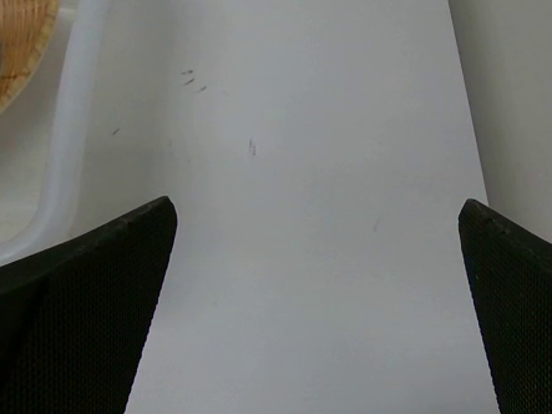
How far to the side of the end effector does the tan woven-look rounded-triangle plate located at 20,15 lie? It comes to 0.257 m left.
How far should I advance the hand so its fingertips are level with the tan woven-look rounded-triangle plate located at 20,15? 0.258 m along the approach axis.
